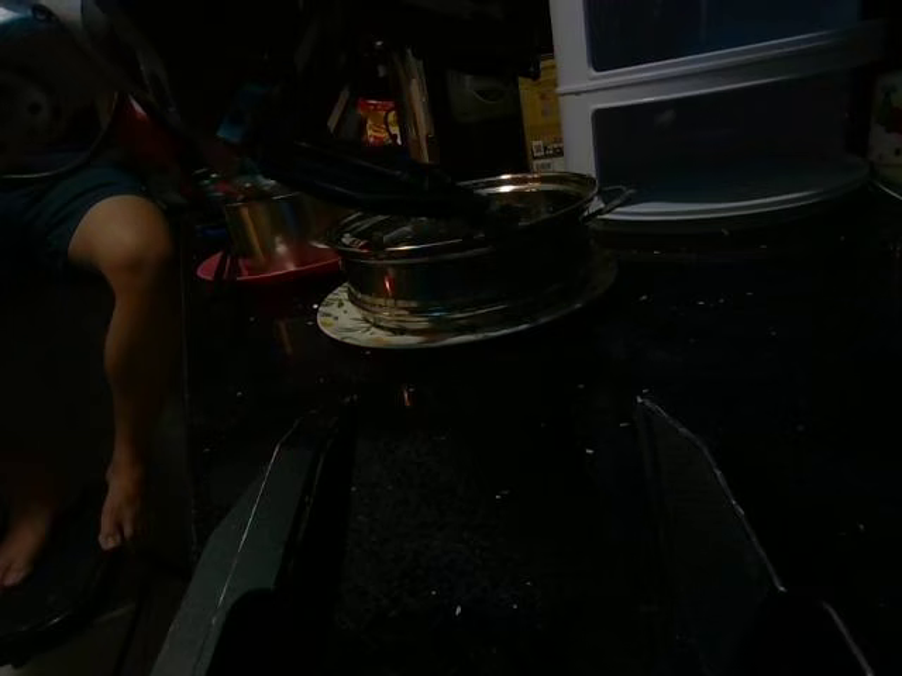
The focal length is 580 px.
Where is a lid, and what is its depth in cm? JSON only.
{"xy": [368, 231], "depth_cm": 38.8}
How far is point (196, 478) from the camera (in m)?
0.240
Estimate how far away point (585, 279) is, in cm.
33.4
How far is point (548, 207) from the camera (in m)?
0.366
